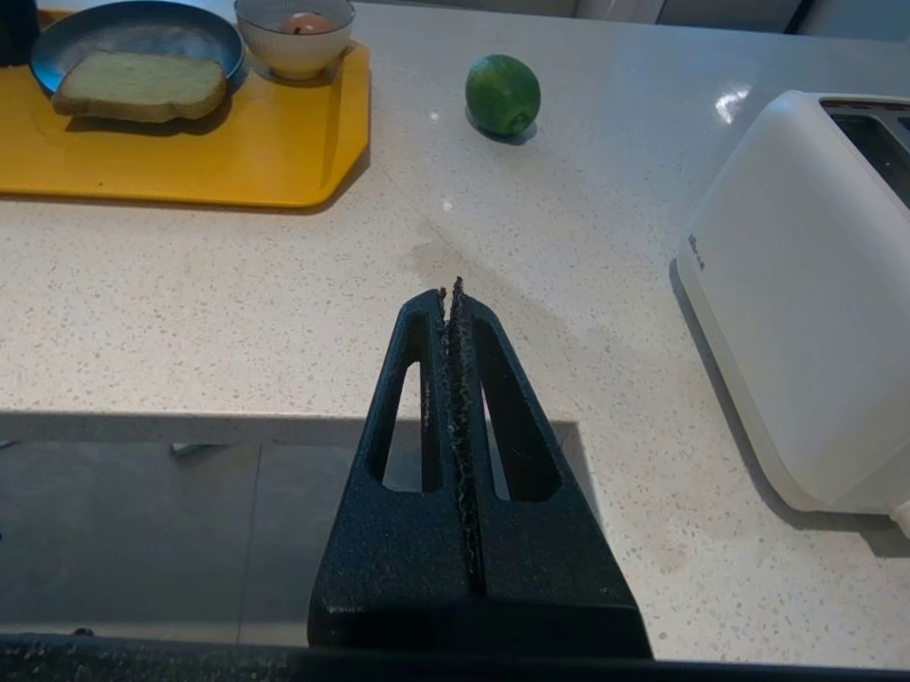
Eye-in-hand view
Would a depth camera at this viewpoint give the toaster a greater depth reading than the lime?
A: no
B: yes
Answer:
A: no
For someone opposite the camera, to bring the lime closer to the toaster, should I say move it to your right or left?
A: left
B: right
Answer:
A: left
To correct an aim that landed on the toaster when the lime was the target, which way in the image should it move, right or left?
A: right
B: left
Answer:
B: left
